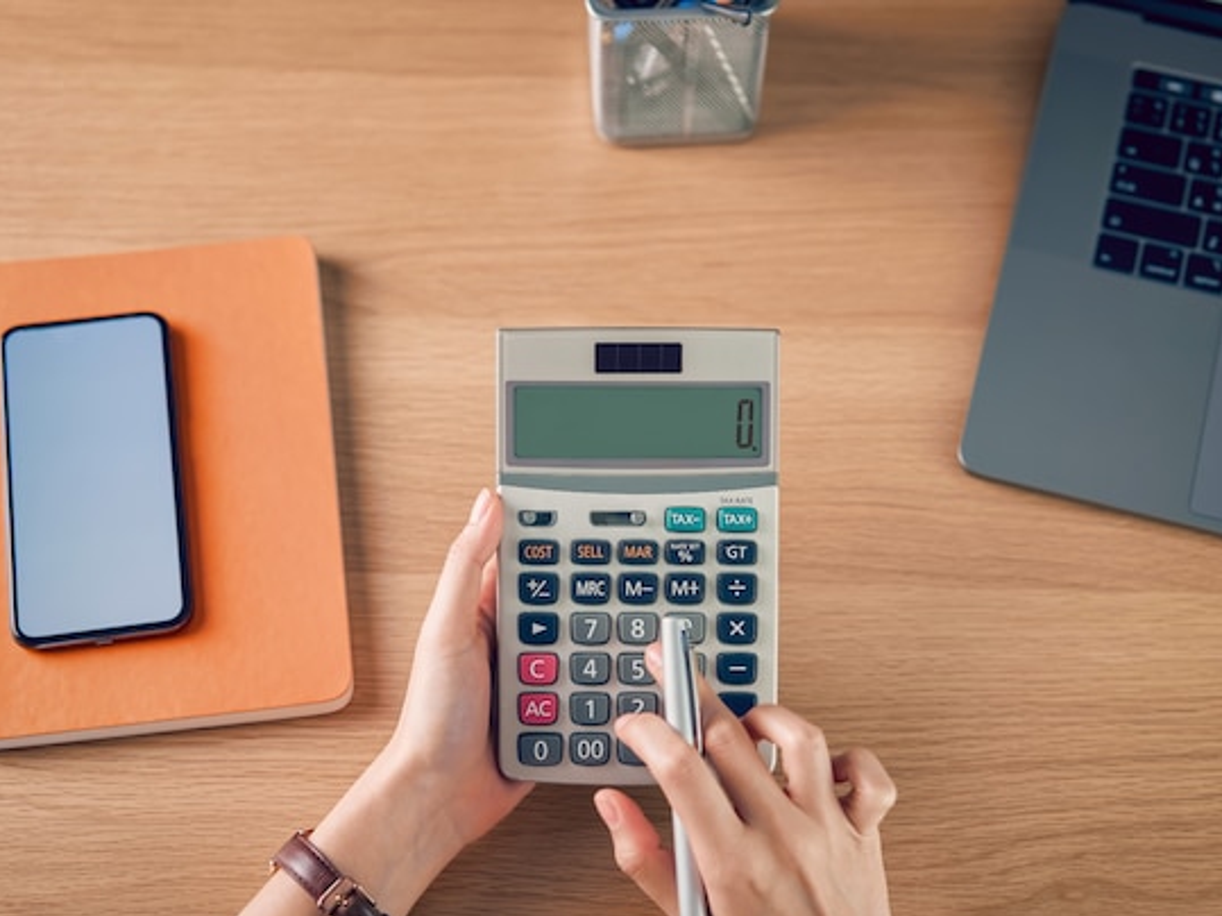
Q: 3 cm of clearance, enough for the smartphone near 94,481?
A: no
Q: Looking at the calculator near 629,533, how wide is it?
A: 10.9 cm
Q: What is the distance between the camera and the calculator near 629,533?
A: 79.9 cm
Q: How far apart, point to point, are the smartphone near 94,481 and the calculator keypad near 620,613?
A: 22.4 cm
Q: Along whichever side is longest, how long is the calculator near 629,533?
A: 18.2 cm
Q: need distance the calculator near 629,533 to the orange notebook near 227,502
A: 17.0 cm
